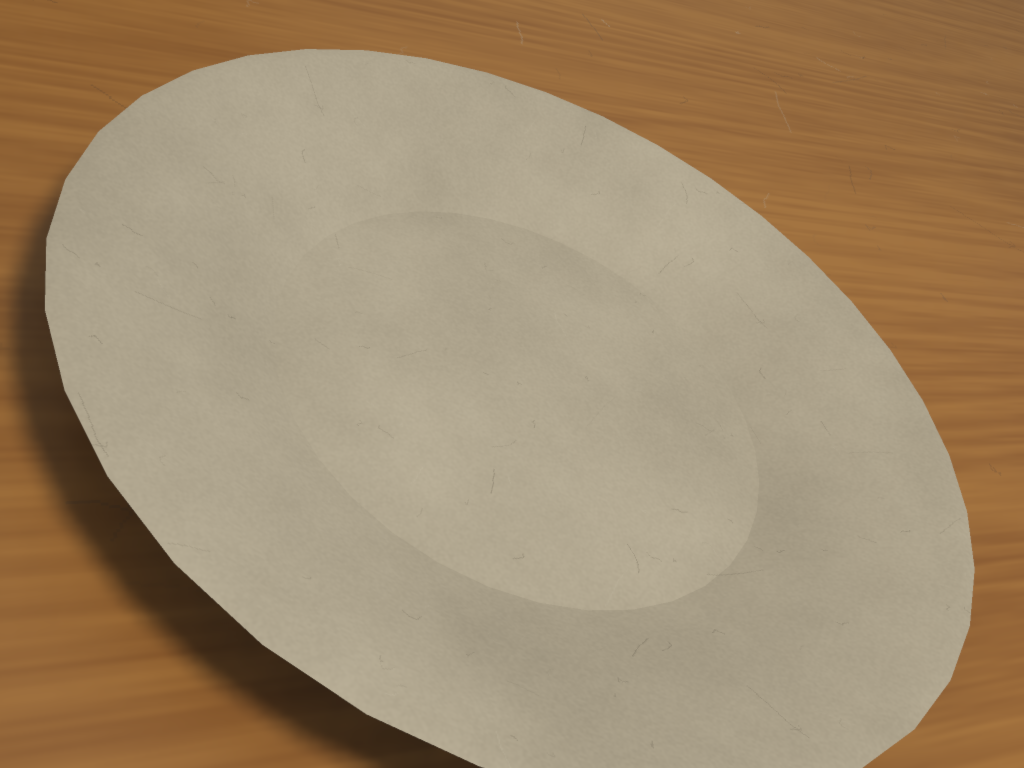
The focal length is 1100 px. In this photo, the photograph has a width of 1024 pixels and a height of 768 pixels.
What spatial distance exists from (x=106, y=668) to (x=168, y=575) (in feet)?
0.057

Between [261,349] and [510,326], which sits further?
[510,326]

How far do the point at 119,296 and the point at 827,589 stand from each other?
0.134 meters

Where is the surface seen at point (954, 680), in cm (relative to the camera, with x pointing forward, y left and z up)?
(21.6, -8.7, -5.8)

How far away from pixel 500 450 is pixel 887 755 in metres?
0.088

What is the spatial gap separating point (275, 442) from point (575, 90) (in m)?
0.185

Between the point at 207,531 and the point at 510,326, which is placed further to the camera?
the point at 510,326

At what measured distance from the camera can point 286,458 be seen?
17.7 cm

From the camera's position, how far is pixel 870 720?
0.175m

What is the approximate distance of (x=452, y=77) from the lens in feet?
0.865

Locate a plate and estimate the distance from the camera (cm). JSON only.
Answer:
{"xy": [506, 420], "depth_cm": 20.9}

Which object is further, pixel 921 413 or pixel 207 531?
pixel 921 413

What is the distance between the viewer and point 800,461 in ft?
0.759

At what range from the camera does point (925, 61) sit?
0.481 m

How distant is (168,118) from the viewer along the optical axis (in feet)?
0.686

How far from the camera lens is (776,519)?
21.9 centimetres

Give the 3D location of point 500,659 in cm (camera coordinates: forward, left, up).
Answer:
(16.2, 0.2, -4.1)

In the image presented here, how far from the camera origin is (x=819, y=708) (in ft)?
0.574
